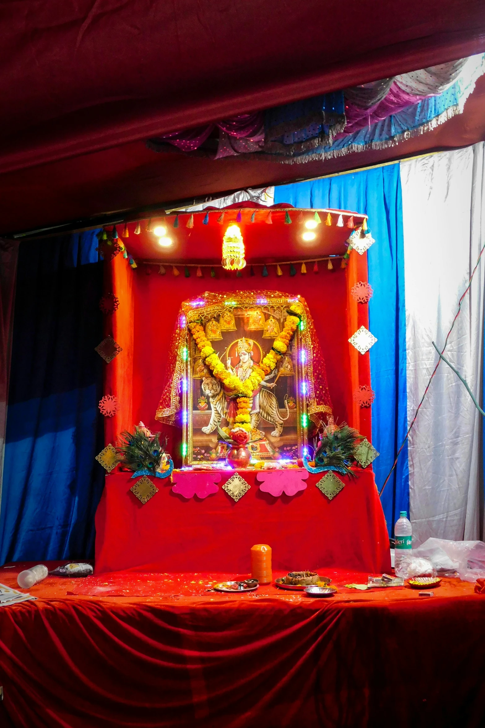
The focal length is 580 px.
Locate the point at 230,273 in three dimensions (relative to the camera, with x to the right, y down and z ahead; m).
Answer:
(-0.12, -0.87, 5.57)

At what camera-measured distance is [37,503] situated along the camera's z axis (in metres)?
5.21

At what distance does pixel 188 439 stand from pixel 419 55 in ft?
12.6

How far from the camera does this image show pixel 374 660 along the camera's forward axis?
8.48 feet

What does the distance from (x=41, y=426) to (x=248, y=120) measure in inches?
150

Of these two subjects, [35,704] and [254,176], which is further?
[254,176]

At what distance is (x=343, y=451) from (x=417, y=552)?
92 centimetres

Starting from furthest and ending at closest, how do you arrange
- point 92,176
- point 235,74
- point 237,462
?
point 237,462
point 92,176
point 235,74

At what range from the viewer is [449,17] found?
1516mm

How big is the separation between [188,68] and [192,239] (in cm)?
334

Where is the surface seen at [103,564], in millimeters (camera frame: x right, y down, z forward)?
(-1005, 1444, 4172)

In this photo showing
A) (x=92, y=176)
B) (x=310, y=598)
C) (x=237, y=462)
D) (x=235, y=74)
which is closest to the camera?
(x=235, y=74)

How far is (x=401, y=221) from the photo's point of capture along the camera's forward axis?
5109 mm

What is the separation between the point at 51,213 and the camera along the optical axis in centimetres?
404

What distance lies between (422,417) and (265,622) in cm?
262

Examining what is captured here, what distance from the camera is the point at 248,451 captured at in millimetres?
4758

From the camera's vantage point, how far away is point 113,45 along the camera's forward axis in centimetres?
159

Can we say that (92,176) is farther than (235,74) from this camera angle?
Yes

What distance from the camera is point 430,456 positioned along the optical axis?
4785mm

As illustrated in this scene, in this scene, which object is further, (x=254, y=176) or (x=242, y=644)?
(x=254, y=176)

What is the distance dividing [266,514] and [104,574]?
4.05 ft

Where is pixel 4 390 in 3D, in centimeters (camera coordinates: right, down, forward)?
(-200, 22, 486)

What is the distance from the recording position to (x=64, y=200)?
398 centimetres
